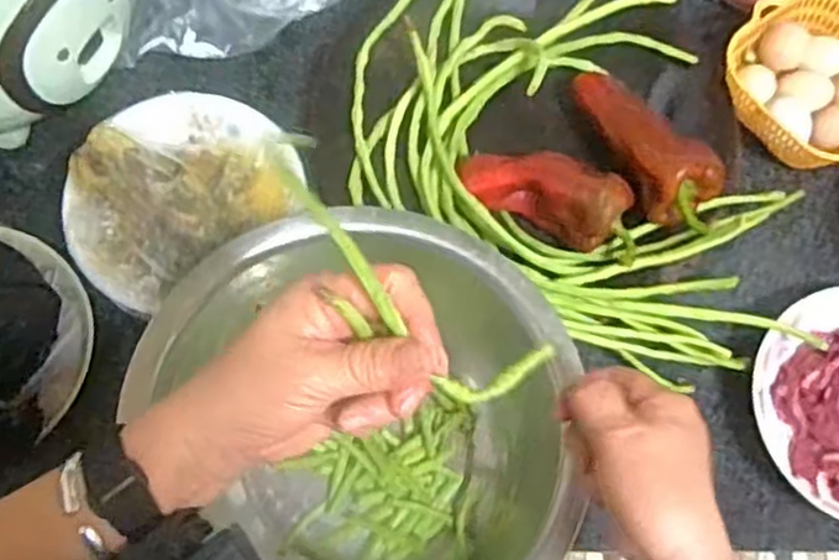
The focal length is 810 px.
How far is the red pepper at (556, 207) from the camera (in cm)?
60.2
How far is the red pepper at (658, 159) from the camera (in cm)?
61.9
